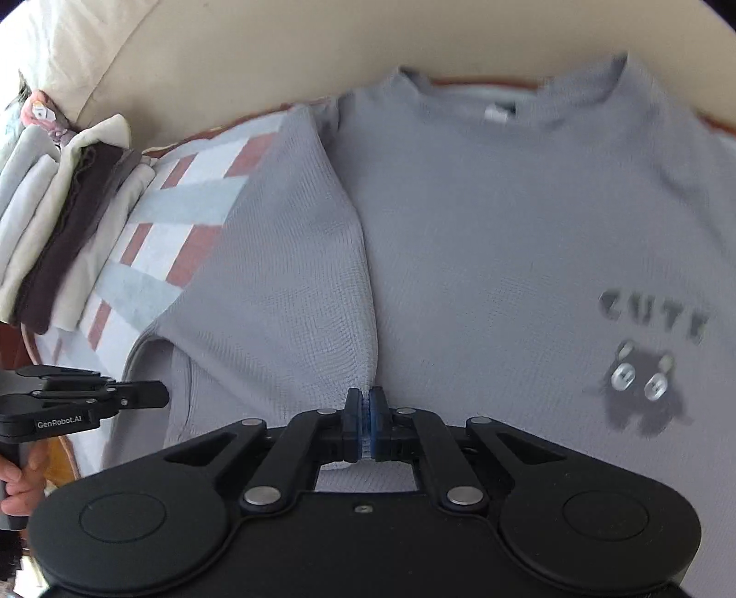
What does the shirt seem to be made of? It seems to be made of a soft knit fabric, such as cotton.
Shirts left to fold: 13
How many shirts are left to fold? There are 13 shirts left to fold.
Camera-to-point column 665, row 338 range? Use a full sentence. Relative to the camera, point column 665, row 338 sits at a depth of 0.114 metres.
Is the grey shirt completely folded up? No, only partly folded
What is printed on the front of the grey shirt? It has the word "CUTE" above a small dark animal with big round eyes.
